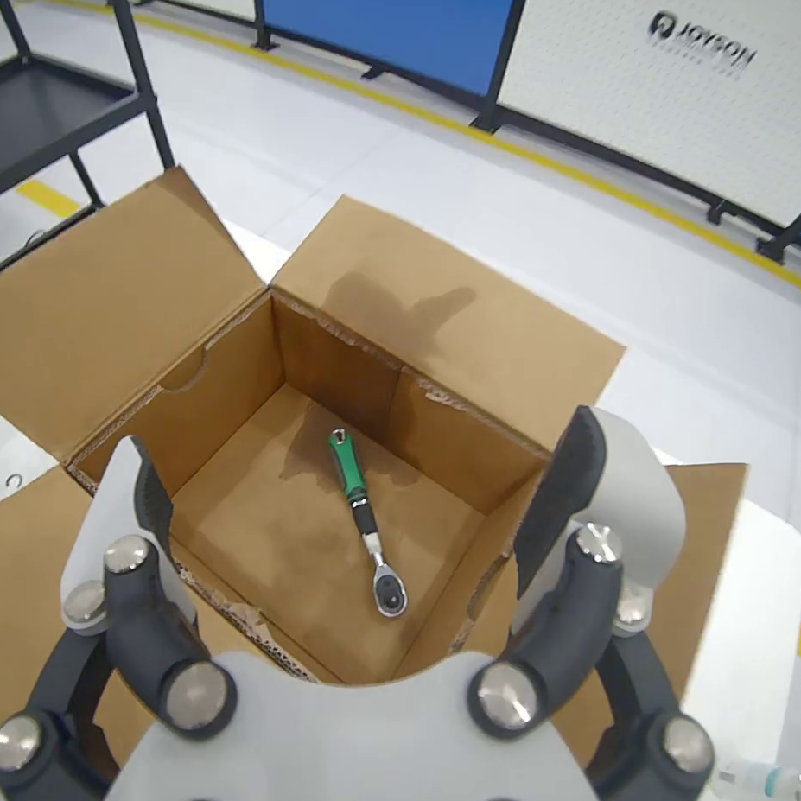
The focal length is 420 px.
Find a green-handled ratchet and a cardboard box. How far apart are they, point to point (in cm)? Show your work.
Green-handled ratchet: pixel (390, 597), depth ≈ 39.4 cm
Cardboard box: pixel (141, 325), depth ≈ 33.0 cm
Difference across the image ≈ 31.7 cm
Depth difference = 39.4 - 33.0 = 6.4 cm
Total distance = sqrt(difference across the image^2 + depth difference^2) = sqrt(31.7^2 + 6.4^2) = 32.3 cm
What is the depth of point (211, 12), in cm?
241.7
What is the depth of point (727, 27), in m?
1.363
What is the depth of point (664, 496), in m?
0.077
